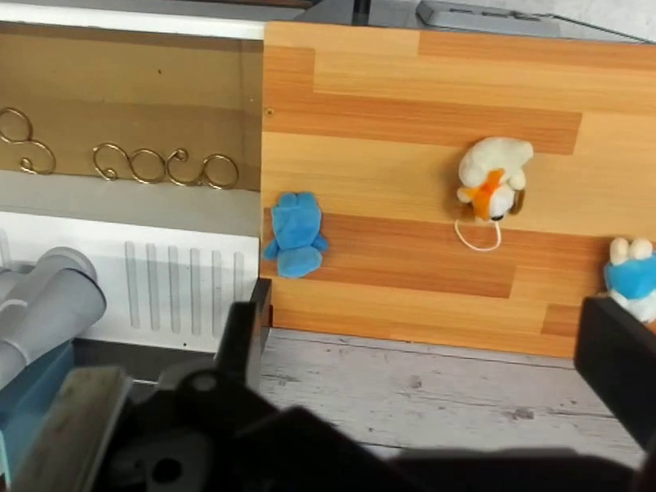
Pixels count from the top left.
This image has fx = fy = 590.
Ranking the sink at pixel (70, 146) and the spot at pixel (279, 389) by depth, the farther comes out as the sink at pixel (70, 146).
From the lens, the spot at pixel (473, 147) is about 0.419m away.
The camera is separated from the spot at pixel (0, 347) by 0.398m.
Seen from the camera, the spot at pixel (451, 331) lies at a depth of 0.502m.
